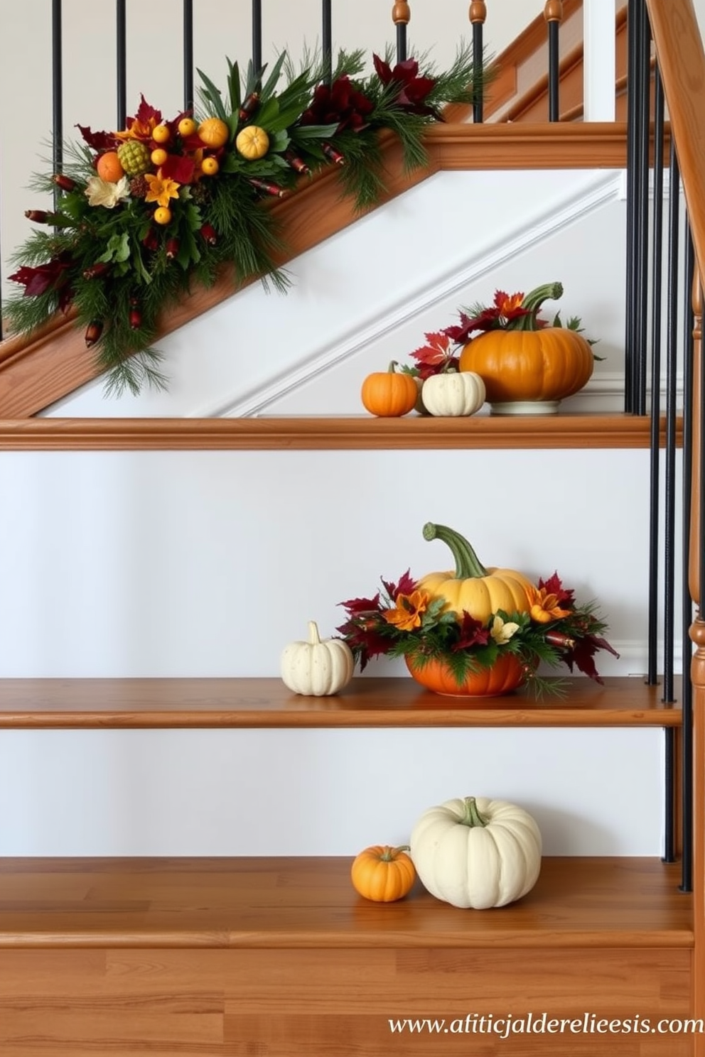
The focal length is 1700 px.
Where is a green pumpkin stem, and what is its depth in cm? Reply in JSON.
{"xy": [457, 550], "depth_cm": 232.1}
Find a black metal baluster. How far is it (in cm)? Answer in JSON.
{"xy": [686, 584], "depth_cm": 215.8}
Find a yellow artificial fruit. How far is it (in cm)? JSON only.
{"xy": [475, 582], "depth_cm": 229.6}
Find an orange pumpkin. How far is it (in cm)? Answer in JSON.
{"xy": [529, 356], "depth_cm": 244.5}
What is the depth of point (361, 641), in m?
2.33
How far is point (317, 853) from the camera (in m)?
2.31
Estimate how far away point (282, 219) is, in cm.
254.6
